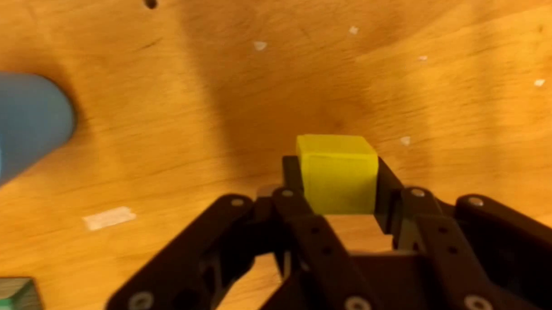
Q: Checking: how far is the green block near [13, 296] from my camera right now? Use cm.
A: 27.2 cm
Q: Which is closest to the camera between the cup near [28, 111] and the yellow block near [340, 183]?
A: the yellow block
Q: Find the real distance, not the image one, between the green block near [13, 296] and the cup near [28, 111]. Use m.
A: 0.176 m
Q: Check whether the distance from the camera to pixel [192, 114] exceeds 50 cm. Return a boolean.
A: false
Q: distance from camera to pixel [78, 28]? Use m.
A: 0.223 m
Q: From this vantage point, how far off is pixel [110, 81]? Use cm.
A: 23.3 cm
